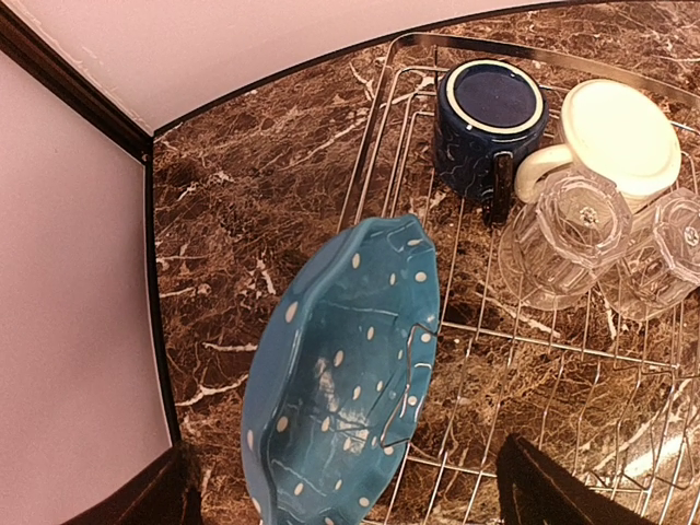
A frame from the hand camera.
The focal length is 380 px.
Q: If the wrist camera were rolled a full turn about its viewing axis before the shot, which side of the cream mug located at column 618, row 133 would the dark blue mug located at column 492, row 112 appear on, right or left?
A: left
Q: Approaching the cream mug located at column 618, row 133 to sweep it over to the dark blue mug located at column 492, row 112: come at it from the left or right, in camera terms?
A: right
